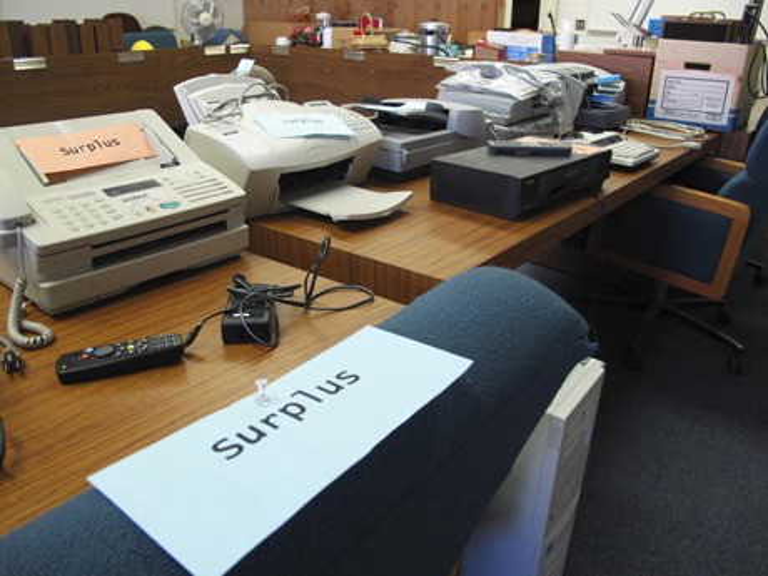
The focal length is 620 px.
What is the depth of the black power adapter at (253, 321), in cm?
83.2
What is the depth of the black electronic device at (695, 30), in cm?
240.8
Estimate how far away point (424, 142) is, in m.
1.63
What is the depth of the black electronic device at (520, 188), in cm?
134.6
